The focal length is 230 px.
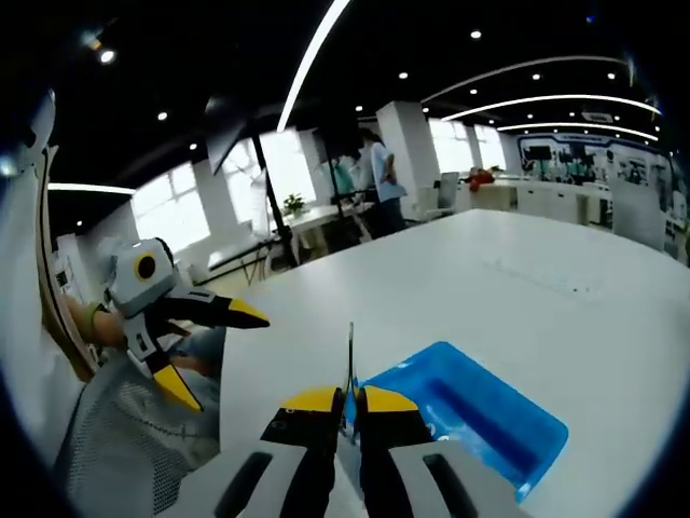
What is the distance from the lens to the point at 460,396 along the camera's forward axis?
0.186 meters

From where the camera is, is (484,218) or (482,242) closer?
(482,242)

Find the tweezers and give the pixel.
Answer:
[350,362]

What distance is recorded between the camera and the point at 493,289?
35.2 cm

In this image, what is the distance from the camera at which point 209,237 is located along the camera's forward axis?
11.906ft

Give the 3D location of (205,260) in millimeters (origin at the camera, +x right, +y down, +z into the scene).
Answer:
(-2678, -294, 3687)

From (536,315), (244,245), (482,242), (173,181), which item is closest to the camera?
(536,315)

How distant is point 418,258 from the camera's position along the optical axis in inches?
22.33

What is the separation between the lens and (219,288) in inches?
127.36

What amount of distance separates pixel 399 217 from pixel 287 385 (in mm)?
2165

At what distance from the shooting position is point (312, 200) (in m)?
4.146

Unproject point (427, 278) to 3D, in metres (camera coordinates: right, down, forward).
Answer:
(0.167, 0.006, 0.458)

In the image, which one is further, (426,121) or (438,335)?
(426,121)

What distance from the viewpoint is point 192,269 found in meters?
3.609

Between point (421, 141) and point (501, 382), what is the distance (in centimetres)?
409.6

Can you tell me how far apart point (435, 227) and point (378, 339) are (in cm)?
64.4

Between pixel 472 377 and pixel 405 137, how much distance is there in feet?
12.757

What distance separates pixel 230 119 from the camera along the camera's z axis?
56.3cm
